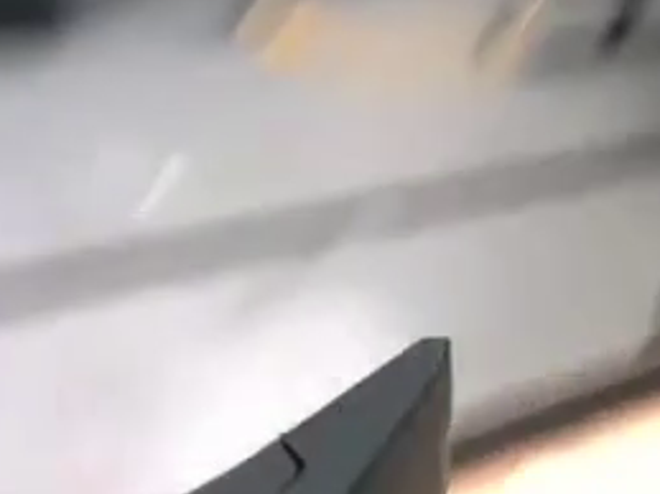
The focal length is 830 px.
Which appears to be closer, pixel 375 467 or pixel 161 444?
pixel 375 467

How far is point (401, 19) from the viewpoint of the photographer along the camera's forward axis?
2850mm

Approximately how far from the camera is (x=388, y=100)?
2389mm

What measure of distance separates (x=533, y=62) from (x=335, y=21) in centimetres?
67.9

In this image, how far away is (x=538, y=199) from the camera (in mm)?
2004

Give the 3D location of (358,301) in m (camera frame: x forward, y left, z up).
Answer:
(1.711, -0.064, -0.111)

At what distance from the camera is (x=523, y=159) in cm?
215.6

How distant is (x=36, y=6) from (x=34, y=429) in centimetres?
153.0

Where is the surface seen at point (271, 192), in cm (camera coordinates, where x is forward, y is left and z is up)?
(201.4, 12.5, 13.0)

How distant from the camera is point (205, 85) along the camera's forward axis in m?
2.412

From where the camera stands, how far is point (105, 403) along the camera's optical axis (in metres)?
1.509

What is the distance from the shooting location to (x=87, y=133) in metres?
2.196

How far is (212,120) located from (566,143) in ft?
3.122

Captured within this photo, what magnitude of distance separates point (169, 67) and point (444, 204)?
965 millimetres

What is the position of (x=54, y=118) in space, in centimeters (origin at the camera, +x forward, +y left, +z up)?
(224.6, 66.5, 32.4)

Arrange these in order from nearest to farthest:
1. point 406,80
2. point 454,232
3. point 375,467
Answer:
point 375,467, point 454,232, point 406,80

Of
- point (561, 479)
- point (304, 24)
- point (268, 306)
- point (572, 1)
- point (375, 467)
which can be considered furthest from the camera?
point (572, 1)

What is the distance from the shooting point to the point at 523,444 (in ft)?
1.167

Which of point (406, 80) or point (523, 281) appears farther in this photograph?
point (406, 80)

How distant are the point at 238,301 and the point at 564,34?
171.4cm

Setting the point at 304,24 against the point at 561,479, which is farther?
the point at 304,24

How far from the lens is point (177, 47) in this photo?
2593mm

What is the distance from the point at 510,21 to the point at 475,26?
14.9 centimetres
